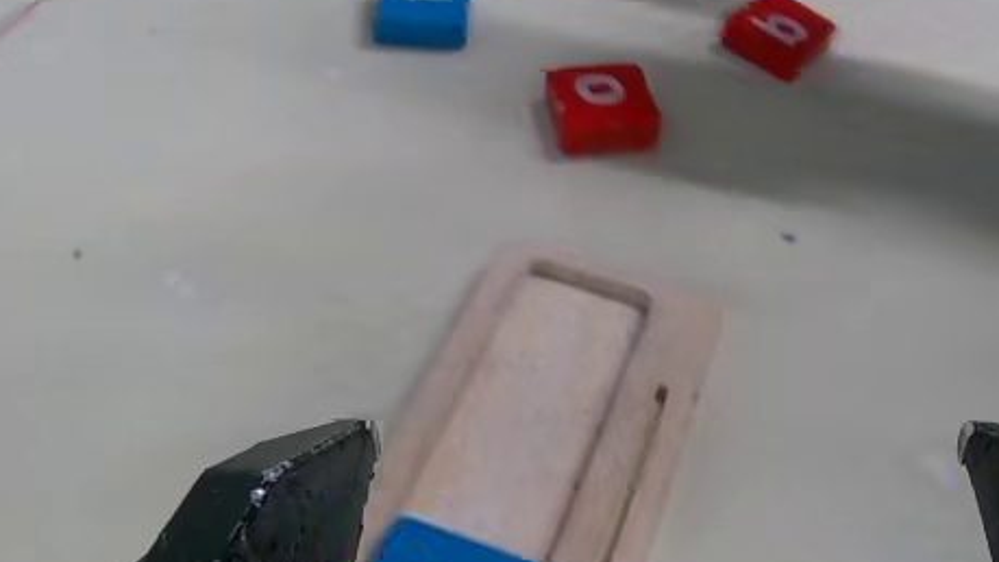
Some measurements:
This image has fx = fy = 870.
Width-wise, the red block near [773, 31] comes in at 1.2 inches.
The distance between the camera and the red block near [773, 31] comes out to 11.1 inches.
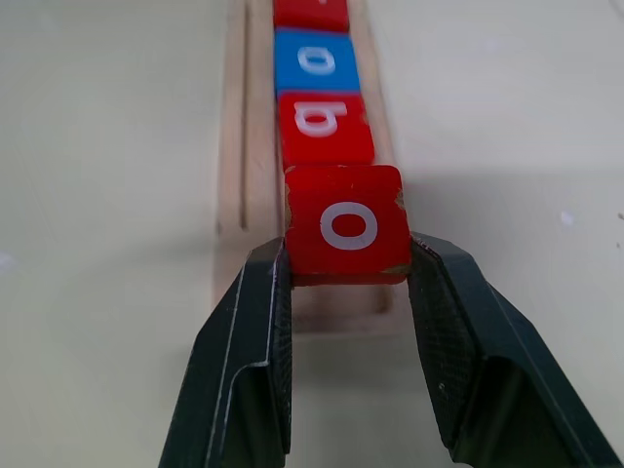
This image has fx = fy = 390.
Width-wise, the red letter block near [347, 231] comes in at 1.2 inches.
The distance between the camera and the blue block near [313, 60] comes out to 5.7 inches.
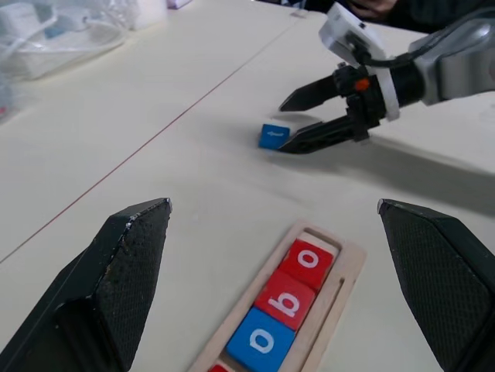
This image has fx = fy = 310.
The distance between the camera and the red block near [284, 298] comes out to 7.8 inches.
